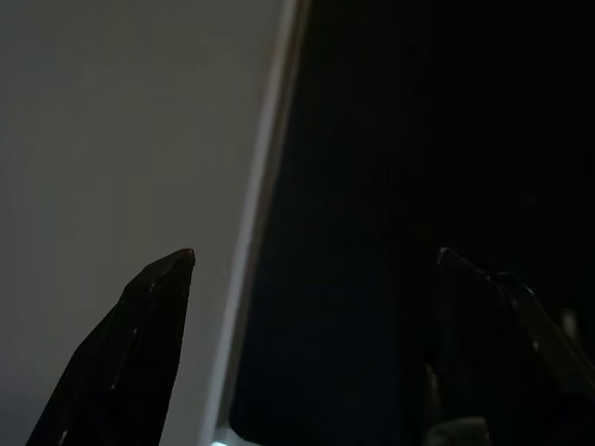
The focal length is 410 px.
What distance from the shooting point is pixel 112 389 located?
6.7cm

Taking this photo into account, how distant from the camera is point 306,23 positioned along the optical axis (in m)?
0.817

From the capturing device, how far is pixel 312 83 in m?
0.783

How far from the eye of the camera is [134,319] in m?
0.079

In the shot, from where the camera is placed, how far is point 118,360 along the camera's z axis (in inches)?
2.83

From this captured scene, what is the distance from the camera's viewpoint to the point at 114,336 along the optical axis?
0.076 metres

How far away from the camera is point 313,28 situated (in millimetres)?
814

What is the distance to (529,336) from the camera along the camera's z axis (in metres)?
0.074

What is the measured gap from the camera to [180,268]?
0.336 ft
